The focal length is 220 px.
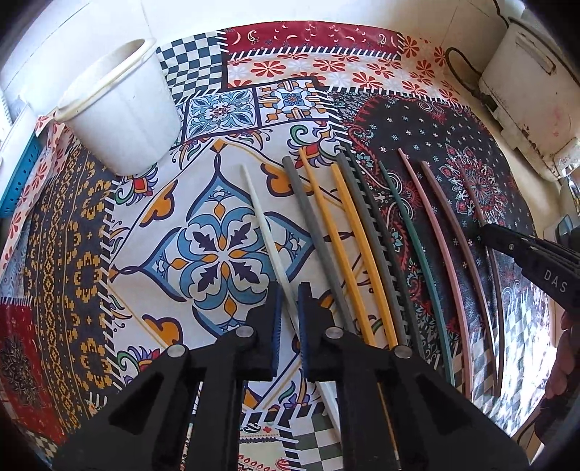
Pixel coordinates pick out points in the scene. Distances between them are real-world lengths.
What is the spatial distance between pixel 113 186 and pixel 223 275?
0.443 ft

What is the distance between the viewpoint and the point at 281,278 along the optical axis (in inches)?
5.11

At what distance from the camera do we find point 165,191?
0.479 feet

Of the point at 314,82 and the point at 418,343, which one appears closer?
the point at 418,343

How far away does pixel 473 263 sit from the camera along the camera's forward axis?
5.18 inches

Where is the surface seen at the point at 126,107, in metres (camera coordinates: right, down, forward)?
(-0.105, -0.081, 0.096)

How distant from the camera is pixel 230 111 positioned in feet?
0.576

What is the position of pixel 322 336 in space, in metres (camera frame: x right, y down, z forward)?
(0.012, 0.038, 0.075)

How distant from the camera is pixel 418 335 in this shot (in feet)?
0.378

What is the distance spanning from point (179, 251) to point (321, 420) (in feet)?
0.467

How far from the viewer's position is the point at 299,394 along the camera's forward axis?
10.7cm

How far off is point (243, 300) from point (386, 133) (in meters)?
0.180

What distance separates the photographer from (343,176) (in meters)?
0.155

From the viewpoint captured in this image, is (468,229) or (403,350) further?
(468,229)

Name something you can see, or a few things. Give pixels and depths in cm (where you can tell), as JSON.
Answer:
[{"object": "grey chopstick", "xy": [311, 232], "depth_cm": 13.8}, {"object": "patchwork cloth", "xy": [73, 253]}, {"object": "green chopstick", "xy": [416, 238], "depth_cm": 13.7}, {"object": "white cup", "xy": [120, 120], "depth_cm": 10.0}, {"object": "white chopstick", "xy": [266, 232], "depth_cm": 13.9}]

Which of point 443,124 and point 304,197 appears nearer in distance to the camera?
point 304,197

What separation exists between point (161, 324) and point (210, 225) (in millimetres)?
74

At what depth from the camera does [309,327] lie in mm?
81
